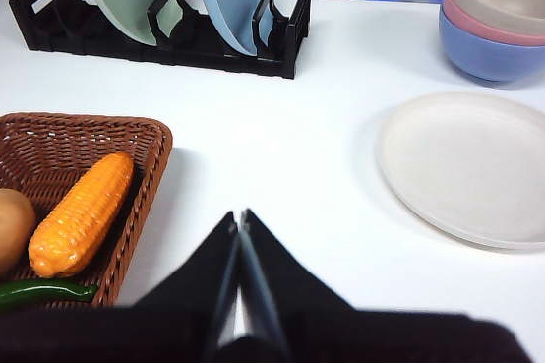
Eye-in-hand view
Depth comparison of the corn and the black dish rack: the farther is the black dish rack.
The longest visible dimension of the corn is 12.7 centimeters.
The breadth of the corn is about 4.6 centimeters.
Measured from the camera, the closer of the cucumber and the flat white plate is the cucumber.
